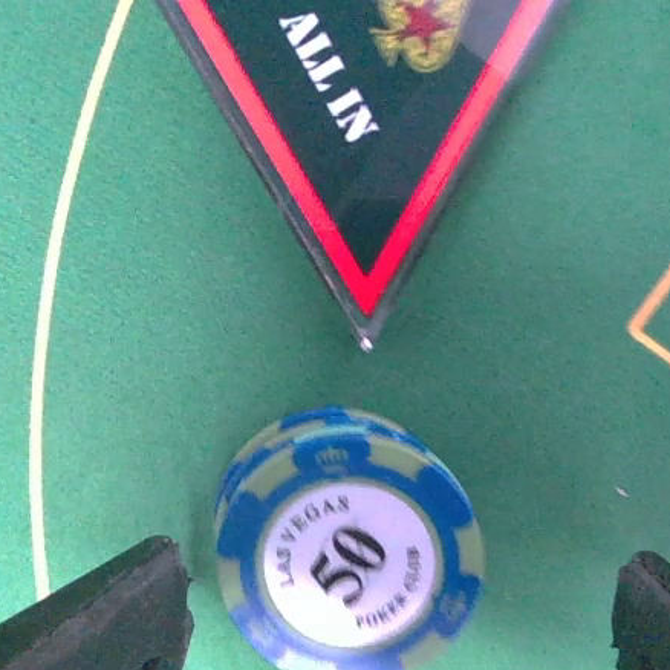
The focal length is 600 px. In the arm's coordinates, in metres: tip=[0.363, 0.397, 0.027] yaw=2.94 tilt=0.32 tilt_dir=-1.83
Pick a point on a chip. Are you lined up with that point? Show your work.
Chip: at (349, 549)
Spot straight below the gripper: (406, 578)
Error right in the picture ≈ -0.009 m
Error up in the picture ≈ 0.007 m
Picture right, in the arm's axes = (cos(yaw), sin(yaw)) = (cos(2.94), sin(2.94)) = (-0.980, 0.200)
Picture up, in the arm's axes = (-sin(yaw), cos(yaw)) = (-0.200, -0.980)
Move = error right × picture right + error up × picture up = -0.009 × (-0.980, 0.200) + 0.007 × (-0.200, -0.980) = (0.007, -0.009) m
New position = tip + move = (0.363, 0.397) + (0.007, -0.009) = (0.370, 0.388) m
Length of the move = √(0.007² + (-0.009)²) = 0.011 m
Lined up (within 0.02 m)? 0.011 < 0.02, so yes
